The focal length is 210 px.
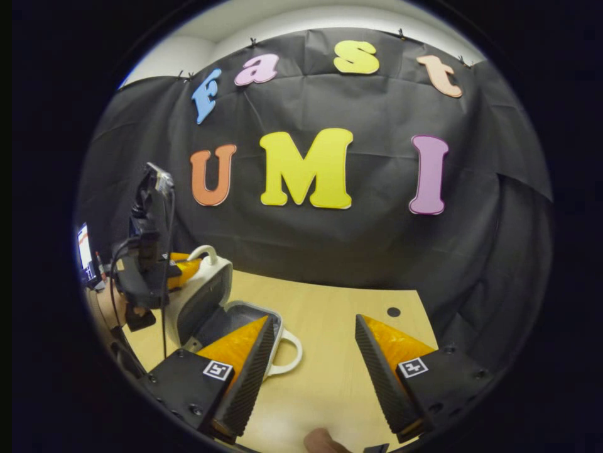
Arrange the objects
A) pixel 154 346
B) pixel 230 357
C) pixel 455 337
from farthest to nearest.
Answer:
pixel 455 337, pixel 154 346, pixel 230 357

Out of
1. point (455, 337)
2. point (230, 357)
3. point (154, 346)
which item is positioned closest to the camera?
point (230, 357)

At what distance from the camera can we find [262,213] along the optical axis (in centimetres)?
87.4

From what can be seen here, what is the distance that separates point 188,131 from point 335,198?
3.147 ft

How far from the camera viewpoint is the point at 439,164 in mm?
617

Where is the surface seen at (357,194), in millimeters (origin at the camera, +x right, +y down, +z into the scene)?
(205, -137, 740)

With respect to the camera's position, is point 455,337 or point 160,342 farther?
point 455,337

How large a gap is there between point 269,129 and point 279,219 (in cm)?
45.1

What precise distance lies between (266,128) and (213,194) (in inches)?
17.27

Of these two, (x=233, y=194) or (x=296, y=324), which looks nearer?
(x=296, y=324)

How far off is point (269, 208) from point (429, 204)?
64.2 cm

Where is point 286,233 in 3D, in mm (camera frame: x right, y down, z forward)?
(-63, 29, 853)

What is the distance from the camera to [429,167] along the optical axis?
63.0cm

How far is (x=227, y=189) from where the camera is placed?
3.054ft

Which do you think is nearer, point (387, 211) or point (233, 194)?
point (387, 211)

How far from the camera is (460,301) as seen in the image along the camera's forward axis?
0.706 m

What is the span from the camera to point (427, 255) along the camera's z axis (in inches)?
28.12

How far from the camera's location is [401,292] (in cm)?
77.3

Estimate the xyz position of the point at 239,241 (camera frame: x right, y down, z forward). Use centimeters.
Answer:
(-29.9, 7.8, 95.8)

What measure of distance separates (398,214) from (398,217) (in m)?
0.011

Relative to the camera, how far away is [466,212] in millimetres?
634

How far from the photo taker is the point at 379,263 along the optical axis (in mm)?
776

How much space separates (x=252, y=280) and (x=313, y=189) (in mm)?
545
